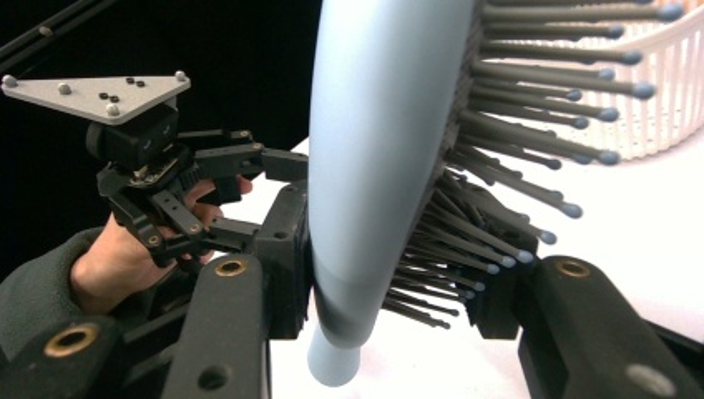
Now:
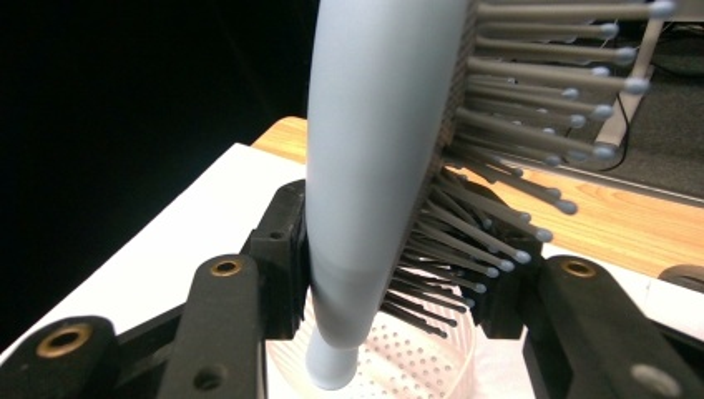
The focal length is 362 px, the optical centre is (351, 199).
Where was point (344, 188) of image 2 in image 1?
moved
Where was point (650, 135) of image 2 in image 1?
out of view
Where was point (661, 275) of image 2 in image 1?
out of view
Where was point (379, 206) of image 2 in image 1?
moved
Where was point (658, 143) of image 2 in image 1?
out of view
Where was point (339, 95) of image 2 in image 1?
moved
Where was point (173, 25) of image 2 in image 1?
out of view
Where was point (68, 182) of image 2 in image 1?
[276, 120]
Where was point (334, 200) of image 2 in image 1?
moved
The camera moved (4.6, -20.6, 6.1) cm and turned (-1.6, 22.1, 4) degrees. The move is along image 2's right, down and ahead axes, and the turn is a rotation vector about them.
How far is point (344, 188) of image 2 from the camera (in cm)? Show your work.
In image 1: it moved, so can't triangulate
Depth: about 6.1 cm
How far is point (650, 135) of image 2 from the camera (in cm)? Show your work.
In image 1: out of view, so can't triangulate
Depth: about 118.0 cm
